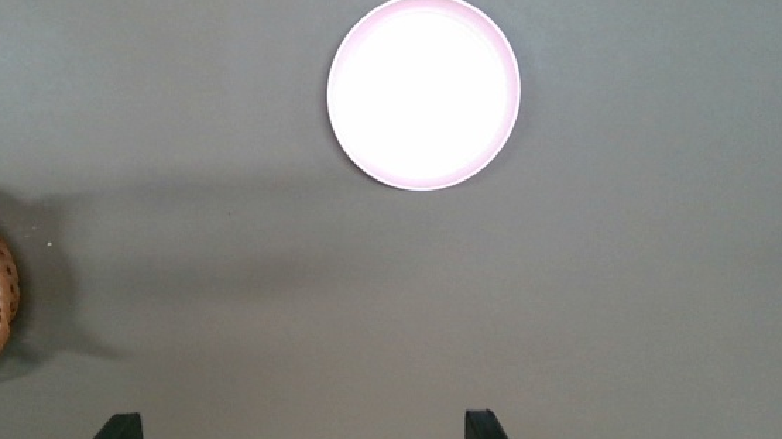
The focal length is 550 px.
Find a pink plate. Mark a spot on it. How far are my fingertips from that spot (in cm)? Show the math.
Where the fingertips would meet: pixel (304, 421), depth ≈ 16.4 cm
Pink plate: pixel (422, 92), depth ≈ 57.2 cm
Ahead = object depth − fingertip depth = 57.2 − 16.4 = 40.8 cm
Right of the fingertips ≈ 9.6 cm
Down from the fingertips ≈ -19.6 cm
Total distance = √(ahead² + right² + down²) = √(40.8² + 9.6² + (-19.6)²) = 46.3 cm
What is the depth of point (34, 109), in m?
0.595
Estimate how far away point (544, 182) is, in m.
0.594
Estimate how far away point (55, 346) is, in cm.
65.5
